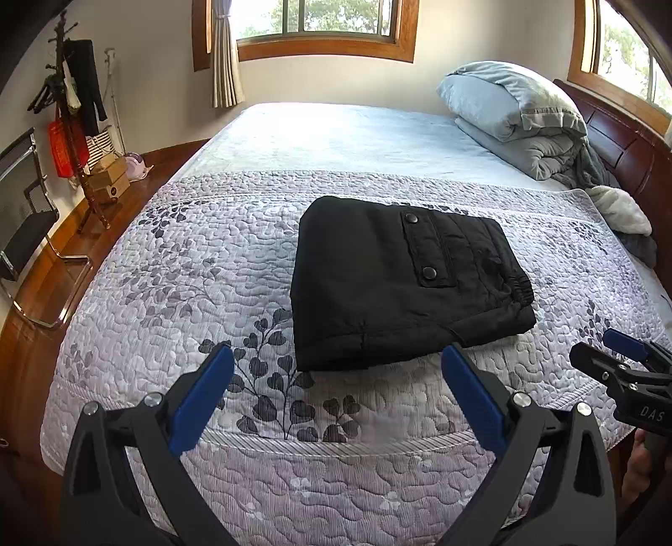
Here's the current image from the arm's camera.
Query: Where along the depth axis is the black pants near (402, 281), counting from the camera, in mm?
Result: 289 millimetres
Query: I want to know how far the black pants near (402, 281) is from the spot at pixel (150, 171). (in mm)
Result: 2561 millimetres
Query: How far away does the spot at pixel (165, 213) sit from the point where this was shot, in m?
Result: 0.492 metres
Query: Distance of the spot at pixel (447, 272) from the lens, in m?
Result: 0.300 metres
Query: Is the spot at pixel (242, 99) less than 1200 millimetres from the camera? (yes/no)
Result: no
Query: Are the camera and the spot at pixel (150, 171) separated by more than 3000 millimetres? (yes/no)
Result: no
